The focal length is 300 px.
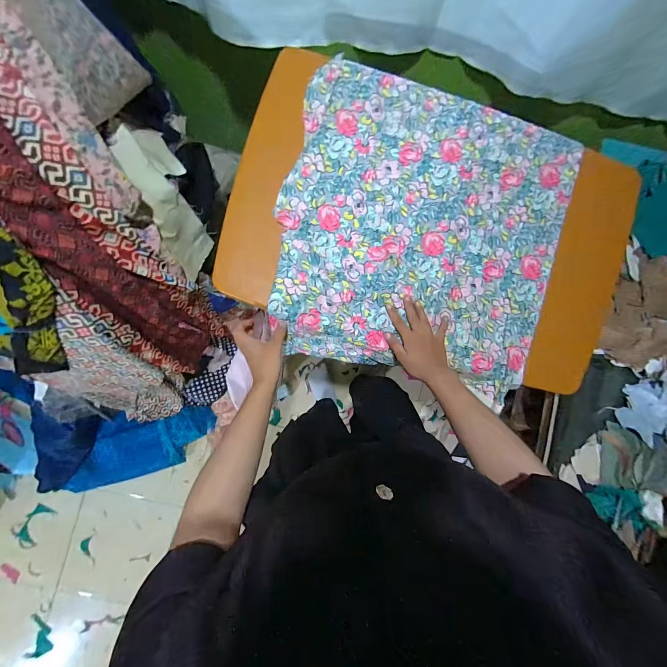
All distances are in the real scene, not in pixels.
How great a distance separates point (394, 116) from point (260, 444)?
0.607 metres

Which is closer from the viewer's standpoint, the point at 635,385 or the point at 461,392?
the point at 461,392

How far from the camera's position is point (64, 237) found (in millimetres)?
485

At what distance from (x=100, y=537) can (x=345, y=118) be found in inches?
65.40

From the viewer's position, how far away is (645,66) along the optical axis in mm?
598

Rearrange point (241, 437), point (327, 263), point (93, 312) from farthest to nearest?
point (93, 312) > point (327, 263) > point (241, 437)

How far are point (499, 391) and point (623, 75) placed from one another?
0.702 m

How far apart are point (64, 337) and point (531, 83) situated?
1.112 m

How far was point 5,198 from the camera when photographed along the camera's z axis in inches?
16.63

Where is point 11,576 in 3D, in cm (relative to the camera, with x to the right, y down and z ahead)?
(-119.6, 90.2, 111.7)

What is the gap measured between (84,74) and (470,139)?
2.141 ft

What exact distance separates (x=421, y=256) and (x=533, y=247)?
223 millimetres

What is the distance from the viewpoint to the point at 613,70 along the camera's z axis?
60.8cm

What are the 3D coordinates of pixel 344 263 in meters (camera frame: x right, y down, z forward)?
(0.020, -0.128, 0.544)

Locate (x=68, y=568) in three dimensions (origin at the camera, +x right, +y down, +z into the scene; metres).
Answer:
(-1.013, 0.899, 1.148)

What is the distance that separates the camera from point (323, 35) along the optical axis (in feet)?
2.062

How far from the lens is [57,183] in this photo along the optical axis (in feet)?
1.499

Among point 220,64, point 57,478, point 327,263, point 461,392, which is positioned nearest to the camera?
point 461,392

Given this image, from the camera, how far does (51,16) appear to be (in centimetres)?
44.7

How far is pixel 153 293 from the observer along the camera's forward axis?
0.655 metres

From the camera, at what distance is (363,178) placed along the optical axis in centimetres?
54.6

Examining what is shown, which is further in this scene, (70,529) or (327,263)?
(70,529)

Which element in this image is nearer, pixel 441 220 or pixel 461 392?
pixel 461 392
